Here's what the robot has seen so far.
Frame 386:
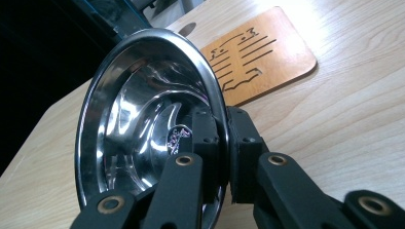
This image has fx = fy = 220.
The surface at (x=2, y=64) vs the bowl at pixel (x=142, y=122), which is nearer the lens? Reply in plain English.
The bowl at pixel (x=142, y=122), it seems.
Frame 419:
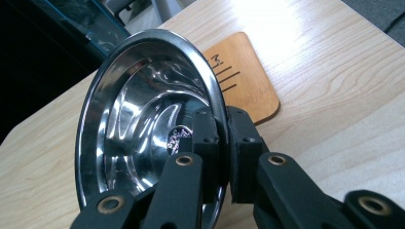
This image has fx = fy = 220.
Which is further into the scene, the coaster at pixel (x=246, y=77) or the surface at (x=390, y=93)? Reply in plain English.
The coaster at pixel (x=246, y=77), I'd say.
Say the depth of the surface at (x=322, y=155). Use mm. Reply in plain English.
Maybe 143 millimeters.
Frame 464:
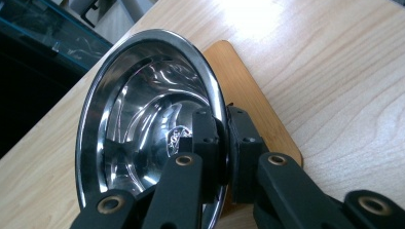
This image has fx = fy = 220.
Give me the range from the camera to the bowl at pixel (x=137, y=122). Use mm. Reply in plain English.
About 190 millimeters.
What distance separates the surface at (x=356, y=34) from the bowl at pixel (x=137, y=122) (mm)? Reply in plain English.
My estimate is 168 millimeters.
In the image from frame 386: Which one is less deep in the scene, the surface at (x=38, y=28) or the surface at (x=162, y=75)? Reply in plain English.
The surface at (x=162, y=75), it seems.
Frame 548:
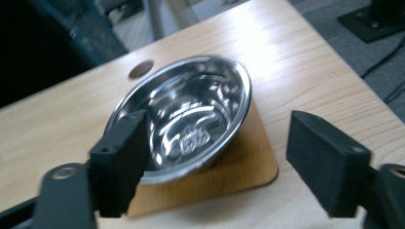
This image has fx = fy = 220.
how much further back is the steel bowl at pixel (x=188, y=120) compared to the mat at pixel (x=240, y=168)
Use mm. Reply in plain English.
About 49 millimeters further away.
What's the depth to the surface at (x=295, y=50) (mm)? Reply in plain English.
Maybe 248 millimeters.
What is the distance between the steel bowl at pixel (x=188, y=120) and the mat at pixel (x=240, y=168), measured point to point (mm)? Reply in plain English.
They're about 75 millimeters apart.
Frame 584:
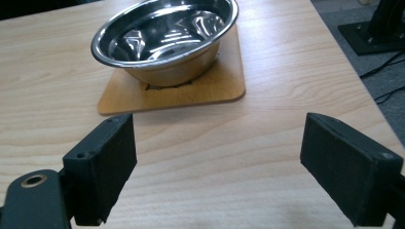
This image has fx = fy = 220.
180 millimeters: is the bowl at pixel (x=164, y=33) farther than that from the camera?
yes
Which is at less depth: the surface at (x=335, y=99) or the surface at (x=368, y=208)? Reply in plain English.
The surface at (x=368, y=208) is nearer.
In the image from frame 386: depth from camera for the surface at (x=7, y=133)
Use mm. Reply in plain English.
That's 1116 millimeters.
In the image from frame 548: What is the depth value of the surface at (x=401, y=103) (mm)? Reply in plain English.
840 millimeters.
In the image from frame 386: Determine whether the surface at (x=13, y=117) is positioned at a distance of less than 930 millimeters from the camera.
no
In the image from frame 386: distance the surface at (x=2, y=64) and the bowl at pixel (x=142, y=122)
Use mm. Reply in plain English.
Approximately 1483 millimeters.
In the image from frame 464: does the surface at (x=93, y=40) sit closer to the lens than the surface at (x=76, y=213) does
no
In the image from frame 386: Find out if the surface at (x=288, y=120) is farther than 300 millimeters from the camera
no
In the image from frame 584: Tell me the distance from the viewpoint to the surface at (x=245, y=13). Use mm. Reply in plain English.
284 millimeters or so.
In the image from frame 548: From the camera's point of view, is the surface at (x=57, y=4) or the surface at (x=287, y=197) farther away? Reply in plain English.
The surface at (x=57, y=4).
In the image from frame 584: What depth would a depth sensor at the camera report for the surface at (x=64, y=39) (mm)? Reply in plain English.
About 353 millimeters from the camera.
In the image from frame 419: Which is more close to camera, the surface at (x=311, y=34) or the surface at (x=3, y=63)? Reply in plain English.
Going with the surface at (x=311, y=34).
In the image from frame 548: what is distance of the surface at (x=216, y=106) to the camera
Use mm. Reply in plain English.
Estimated at 218 millimeters.
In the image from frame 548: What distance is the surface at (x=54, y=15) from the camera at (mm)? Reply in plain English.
The depth is 1253 millimeters.
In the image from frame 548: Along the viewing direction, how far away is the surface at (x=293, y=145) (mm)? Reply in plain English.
97 millimeters from the camera.
